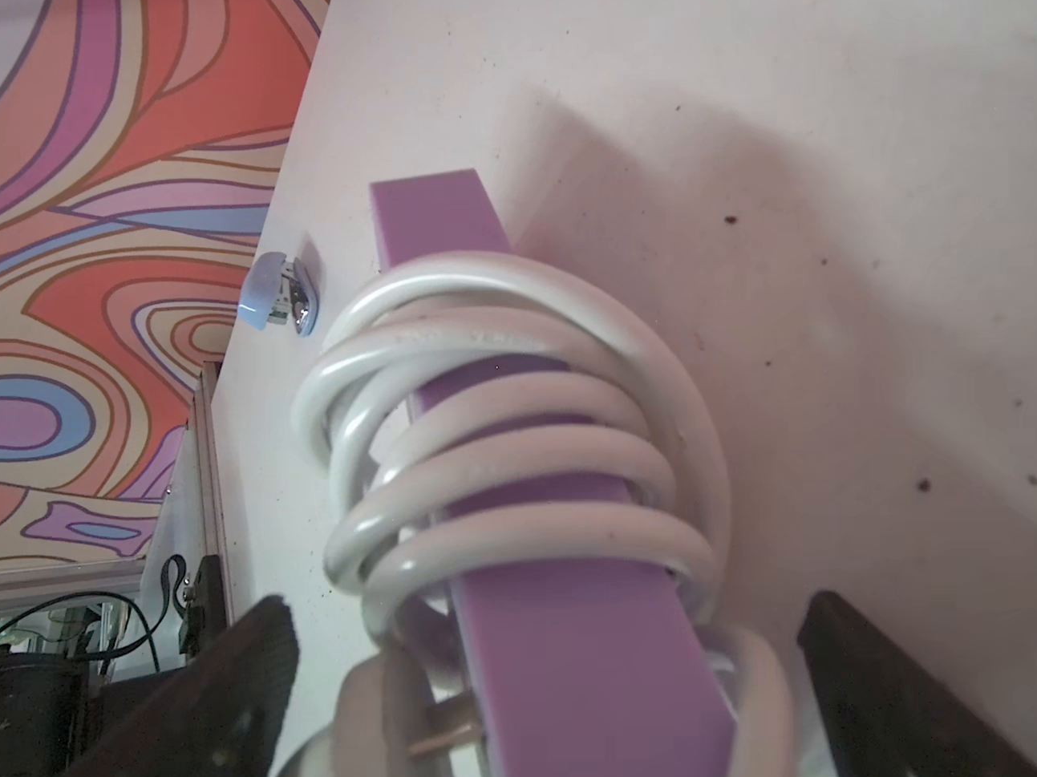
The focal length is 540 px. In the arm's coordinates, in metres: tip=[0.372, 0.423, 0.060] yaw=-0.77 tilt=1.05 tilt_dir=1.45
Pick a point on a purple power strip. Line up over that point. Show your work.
Purple power strip: at (606, 714)
Where the gripper would land: (685, 597)
Offset right in the picture: about 0.027 m (measured parallel to the ground, though from here the point appears left of the landing spot)
Offset up in the picture: about -0.003 m
Picture right, in the arm's axes = (cos(yaw), sin(yaw)) = (cos(-0.77), sin(-0.77)) = (0.718, -0.696)
Picture up, in the arm's axes = (-sin(yaw), cos(yaw)) = (0.696, 0.718)
Move = offset right * picture right + offset up * picture up = 0.027 * (0.718, -0.696) + (-0.003) * (0.696, 0.718) = (0.017, -0.021) m
Goal = tip + move = (0.372, 0.423) + (0.017, -0.021) = (0.389, 0.402) m
Distance to move = sqrt(0.017^2 + (-0.021)^2) = 0.027 m
Lined up before the move (within 0.02 m)? 0.027 >= 0.02, so no
